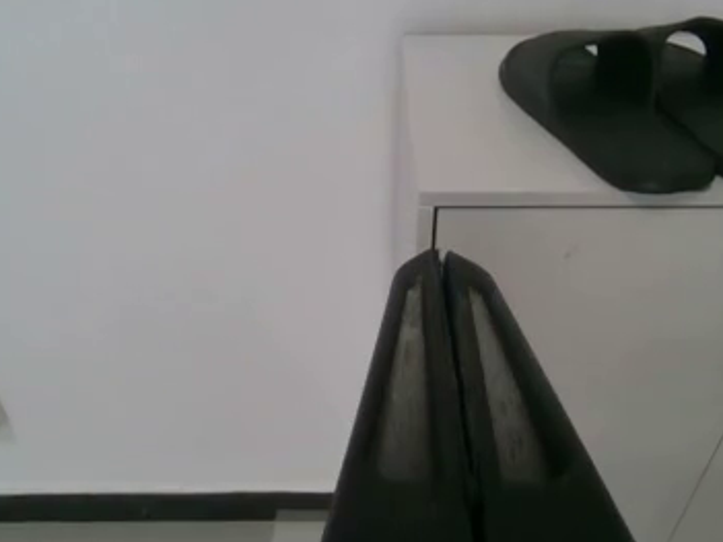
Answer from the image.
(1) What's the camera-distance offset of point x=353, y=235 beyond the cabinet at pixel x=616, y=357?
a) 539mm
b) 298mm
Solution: b
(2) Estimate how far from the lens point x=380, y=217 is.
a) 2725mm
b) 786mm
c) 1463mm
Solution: b
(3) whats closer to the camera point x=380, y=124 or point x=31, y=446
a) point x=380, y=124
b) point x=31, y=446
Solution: a
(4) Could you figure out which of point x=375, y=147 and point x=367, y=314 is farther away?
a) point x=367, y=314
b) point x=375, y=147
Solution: a
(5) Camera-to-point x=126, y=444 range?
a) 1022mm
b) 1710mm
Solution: a
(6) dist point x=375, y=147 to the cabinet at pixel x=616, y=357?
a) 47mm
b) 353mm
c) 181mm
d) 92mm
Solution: b
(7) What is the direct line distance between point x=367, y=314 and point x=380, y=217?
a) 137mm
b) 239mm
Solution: a
